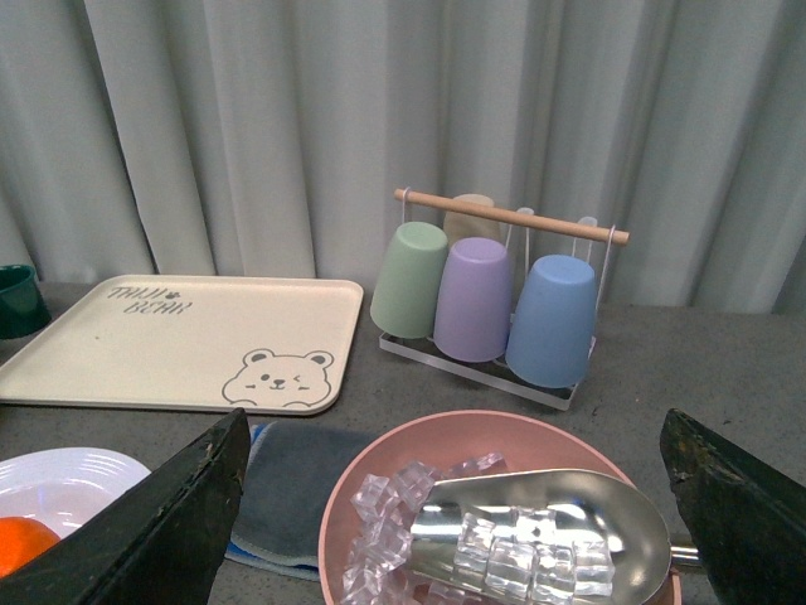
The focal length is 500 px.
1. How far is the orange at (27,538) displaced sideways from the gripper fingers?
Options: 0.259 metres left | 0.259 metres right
0.259 metres left
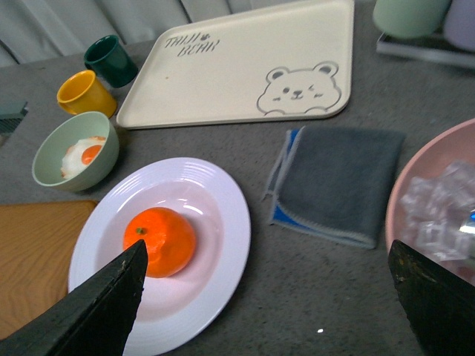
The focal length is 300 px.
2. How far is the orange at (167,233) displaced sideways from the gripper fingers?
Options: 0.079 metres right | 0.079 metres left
0.079 metres left
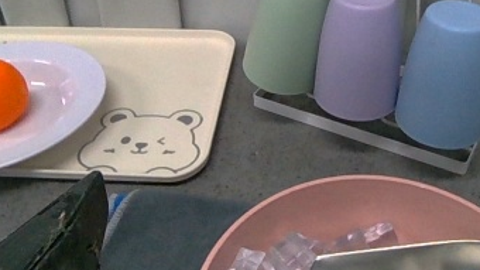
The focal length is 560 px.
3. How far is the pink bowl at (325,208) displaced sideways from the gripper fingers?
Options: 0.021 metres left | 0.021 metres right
0.021 metres right
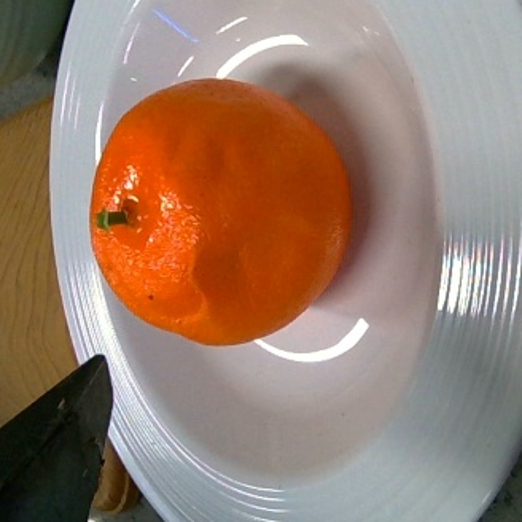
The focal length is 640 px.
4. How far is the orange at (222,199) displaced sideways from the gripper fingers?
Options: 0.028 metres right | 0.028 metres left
0.028 metres left
